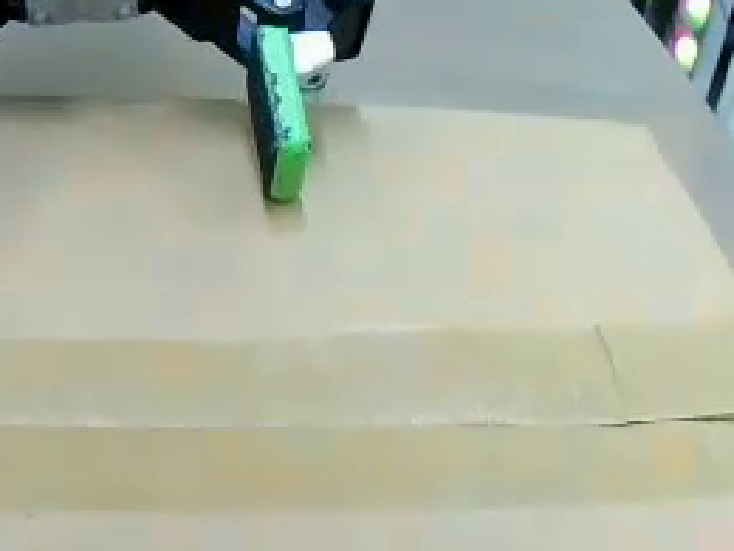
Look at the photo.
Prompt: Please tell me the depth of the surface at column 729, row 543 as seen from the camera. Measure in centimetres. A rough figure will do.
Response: 17 centimetres

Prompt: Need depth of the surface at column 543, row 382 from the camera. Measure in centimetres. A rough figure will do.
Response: 21 centimetres

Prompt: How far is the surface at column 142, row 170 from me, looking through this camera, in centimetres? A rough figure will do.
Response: 25 centimetres

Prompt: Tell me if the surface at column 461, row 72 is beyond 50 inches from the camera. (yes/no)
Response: No

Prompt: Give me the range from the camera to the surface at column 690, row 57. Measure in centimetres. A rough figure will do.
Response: 197 centimetres

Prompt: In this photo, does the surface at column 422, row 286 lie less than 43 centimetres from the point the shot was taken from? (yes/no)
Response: Yes

